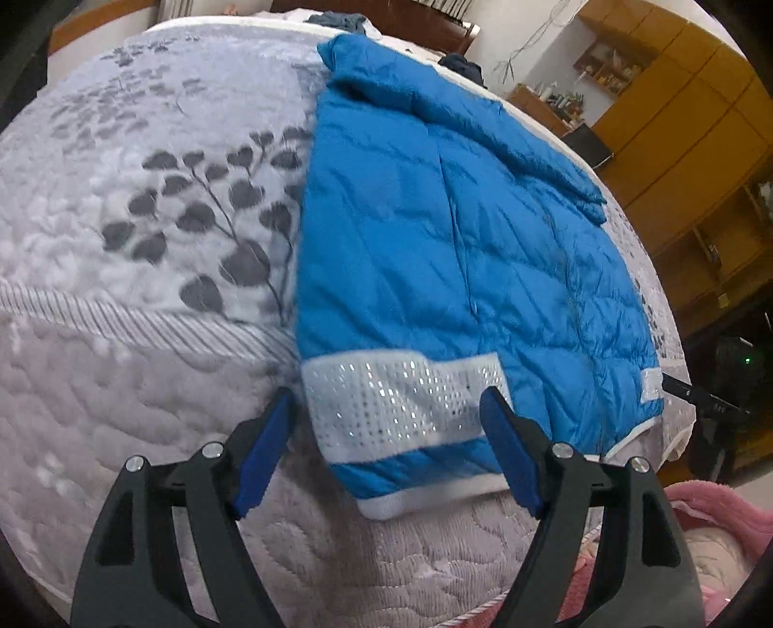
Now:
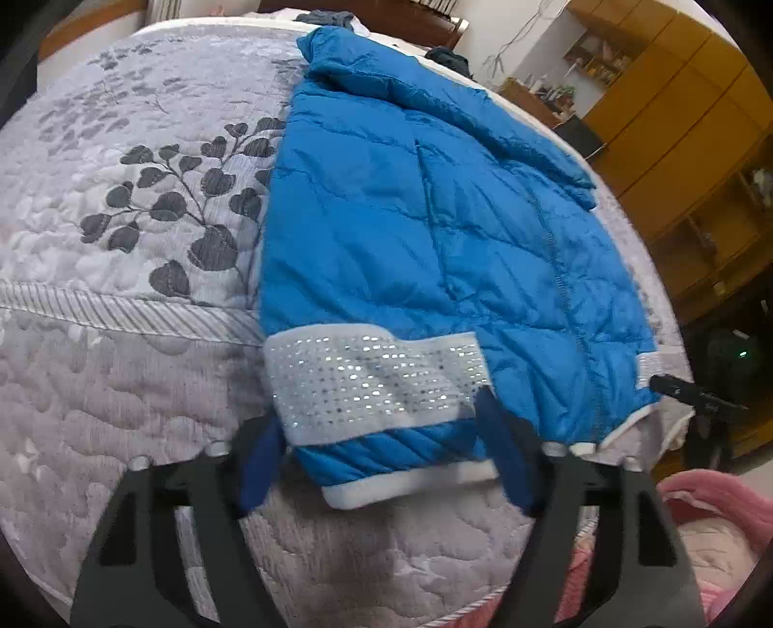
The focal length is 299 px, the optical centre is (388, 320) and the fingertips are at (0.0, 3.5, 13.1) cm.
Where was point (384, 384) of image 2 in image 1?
[420, 406]
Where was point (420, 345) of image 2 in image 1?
[450, 367]
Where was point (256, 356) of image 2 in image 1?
[293, 374]
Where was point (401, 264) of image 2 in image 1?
[431, 287]
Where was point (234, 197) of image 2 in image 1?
[263, 210]
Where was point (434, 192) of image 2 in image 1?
[459, 213]
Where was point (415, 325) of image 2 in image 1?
[445, 347]
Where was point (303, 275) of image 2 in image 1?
[343, 301]
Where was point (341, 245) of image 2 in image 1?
[377, 268]
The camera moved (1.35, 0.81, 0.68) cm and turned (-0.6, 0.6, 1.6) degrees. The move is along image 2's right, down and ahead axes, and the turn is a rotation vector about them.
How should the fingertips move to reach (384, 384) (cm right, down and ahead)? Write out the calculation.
In image 1: (420, 406)
Lens distortion: small
With the camera's turn undone = (420, 406) rotated by (0.6, -0.6, -1.6) degrees = (419, 402)
Shift in x = 419 - 384 = 35 px
Pixels from centre = 419 - 388 = 31 px
Depth = (focal length * move right - pixels from centre * move ahead) / shift = (299 * 1.35 - 31 * 0.68) / 35 = (403.65 - 21.08) / 35 = 382.57 / 35 = 10.9 cm
Right of the camera = (x - centre x) * depth / focal length = (384 - 388) * 10.9 / 299 = -0.1 cm
Down from the camera = (y - centre y) * depth / focal length = (384 - 320) * 10.9 / 299 = 2.3 cm
From the fingertips = (right, down, depth) - fingertips = (-0.1, 2.3, 10.9) - (0.0, 3.5, 13.1) = (-0.1, -1.2, -2.2) cm
Between the fingers? maybe
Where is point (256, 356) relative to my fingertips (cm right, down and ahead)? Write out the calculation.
In image 1: (293, 374)
Lens distortion: too large to triangulate
Depth ~ 11.5 cm
Right of the camera ~ -5.4 cm
Down from the camera ~ 1.5 cm
From the fingertips = (right, down, depth) - fingertips = (-5.4, 1.5, 11.5) - (0.0, 3.5, 13.1) = (-5.4, -2.0, -1.6) cm
Between the fingers? no
